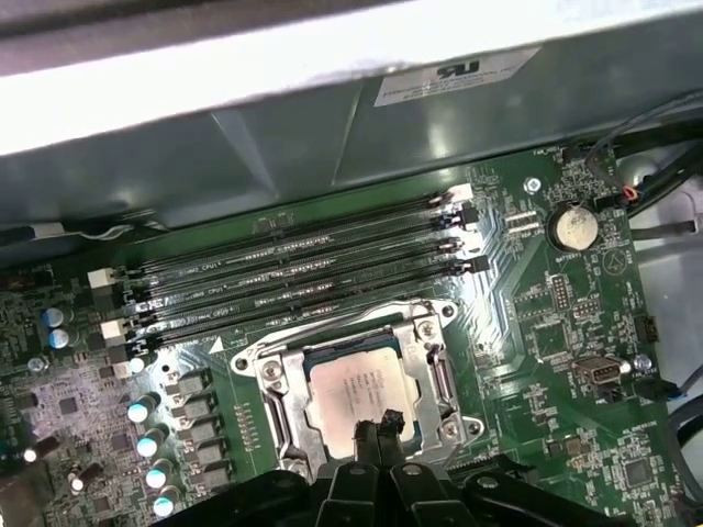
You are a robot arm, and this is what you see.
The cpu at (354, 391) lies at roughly 19 centimeters from the camera.
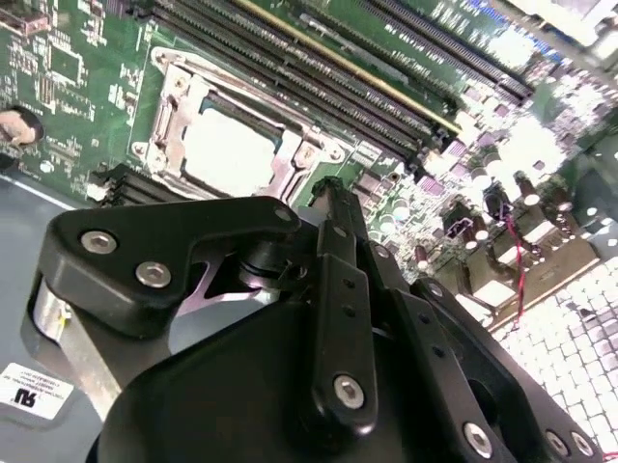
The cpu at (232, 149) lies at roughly 20 centimeters from the camera.
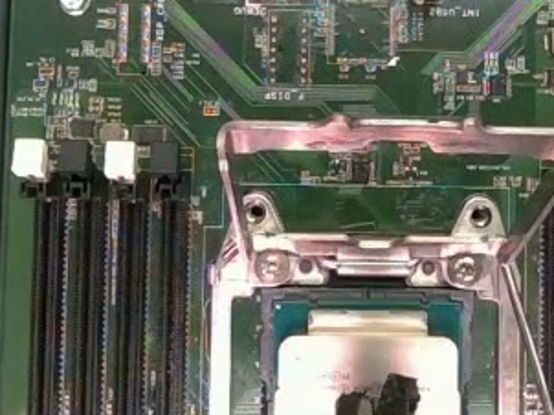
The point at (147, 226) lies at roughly 18 centimeters from the camera.
